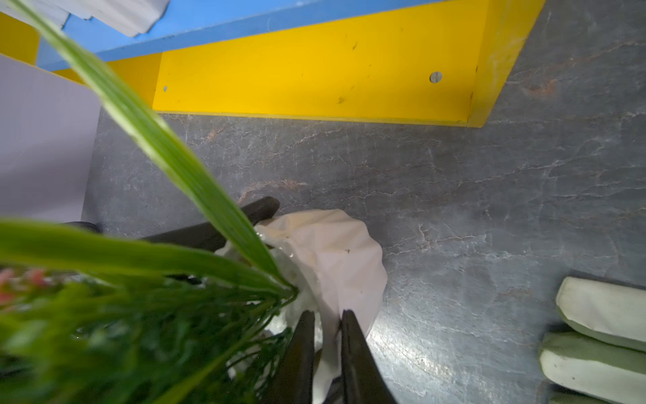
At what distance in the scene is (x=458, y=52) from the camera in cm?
19.2

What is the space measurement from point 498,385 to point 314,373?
173mm

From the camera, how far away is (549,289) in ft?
0.536

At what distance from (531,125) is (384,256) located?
0.500 ft

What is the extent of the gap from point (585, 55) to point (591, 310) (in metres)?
0.167

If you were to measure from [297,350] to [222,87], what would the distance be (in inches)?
13.59

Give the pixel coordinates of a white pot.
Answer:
(335,251)

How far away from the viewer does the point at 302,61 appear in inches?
10.36

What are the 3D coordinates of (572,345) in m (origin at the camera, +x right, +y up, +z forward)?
(0.161, -0.091, 0.147)

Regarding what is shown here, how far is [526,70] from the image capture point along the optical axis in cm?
17.9

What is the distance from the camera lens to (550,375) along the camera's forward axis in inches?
5.95

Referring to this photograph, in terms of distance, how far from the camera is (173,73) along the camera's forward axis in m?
0.378

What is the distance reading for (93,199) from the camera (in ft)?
1.646

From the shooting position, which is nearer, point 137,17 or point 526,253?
point 137,17

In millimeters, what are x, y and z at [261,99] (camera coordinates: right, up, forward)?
(-80, 116, 290)

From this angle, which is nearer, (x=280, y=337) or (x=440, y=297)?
(x=280, y=337)

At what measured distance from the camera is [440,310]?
19.2 centimetres
